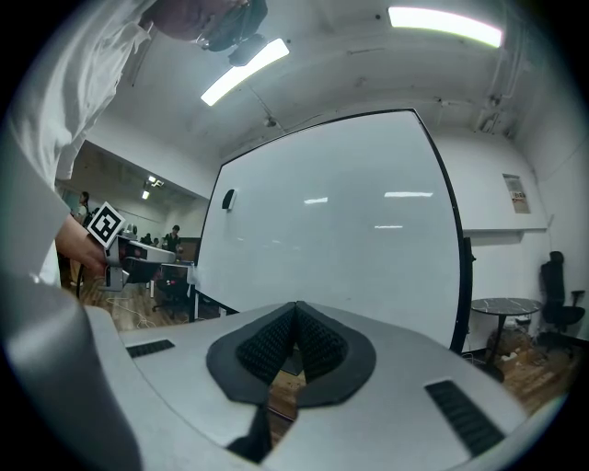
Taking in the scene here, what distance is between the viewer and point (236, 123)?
6.614 ft

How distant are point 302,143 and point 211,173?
307.7cm

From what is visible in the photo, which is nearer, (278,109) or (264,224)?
(264,224)

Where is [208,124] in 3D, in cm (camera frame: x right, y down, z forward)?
(-164.9, -208.8, 195.4)

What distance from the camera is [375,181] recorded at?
0.405 m

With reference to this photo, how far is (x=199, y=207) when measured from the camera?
131.87 inches

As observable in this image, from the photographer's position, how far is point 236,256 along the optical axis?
607mm

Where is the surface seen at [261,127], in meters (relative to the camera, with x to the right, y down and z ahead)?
(-0.612, -1.940, 2.100)

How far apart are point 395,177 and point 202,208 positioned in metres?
4.086

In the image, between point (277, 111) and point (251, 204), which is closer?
point (251, 204)

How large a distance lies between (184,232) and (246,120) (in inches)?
136.76

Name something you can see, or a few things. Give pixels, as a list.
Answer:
- round table (501,307)

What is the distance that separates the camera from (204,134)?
219.4cm

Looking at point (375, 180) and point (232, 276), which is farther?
point (232, 276)

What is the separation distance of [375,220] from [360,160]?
0.236 m

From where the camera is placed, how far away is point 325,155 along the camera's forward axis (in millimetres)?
514

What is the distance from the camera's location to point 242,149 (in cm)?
250.6

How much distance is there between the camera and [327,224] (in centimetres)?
44.5
